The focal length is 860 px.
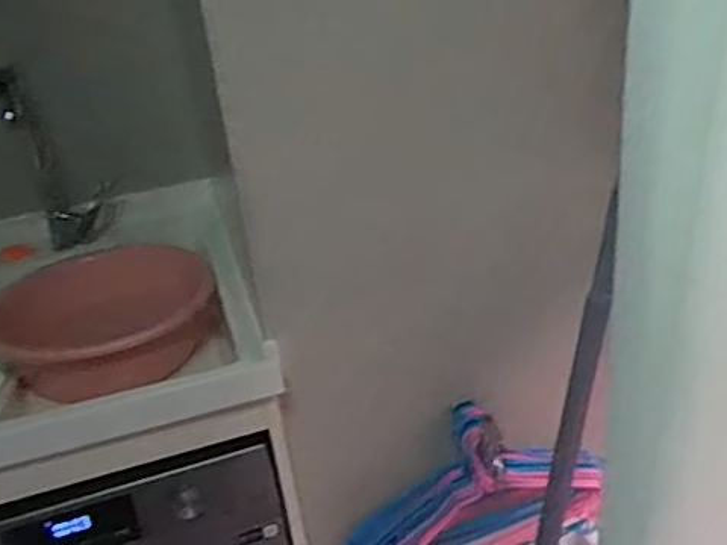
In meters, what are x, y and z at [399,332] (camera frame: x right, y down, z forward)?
(0.051, 0.086, 1.236)

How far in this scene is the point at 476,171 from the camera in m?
1.152

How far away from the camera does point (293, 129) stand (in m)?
1.060

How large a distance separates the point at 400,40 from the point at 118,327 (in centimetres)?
77.3

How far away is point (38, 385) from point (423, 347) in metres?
0.566

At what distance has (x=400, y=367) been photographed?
1265 mm

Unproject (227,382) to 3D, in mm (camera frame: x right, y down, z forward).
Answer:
(-184, 149, 1176)

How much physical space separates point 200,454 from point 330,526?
25.8cm

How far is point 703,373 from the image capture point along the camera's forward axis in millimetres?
685

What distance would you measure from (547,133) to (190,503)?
0.738 meters

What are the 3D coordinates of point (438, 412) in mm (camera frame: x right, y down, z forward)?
(116, 217, 1327)

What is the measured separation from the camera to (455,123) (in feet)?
3.651

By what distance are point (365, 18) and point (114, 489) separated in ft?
2.382

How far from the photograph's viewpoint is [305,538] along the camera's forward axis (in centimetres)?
134.5

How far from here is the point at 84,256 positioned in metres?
1.582

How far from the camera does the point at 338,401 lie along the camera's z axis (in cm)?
125.7

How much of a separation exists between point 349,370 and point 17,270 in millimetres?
691

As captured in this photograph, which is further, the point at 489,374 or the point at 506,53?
the point at 489,374

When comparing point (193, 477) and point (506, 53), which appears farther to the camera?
point (193, 477)

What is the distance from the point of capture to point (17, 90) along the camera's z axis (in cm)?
132.7

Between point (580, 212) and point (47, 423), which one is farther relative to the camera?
point (580, 212)
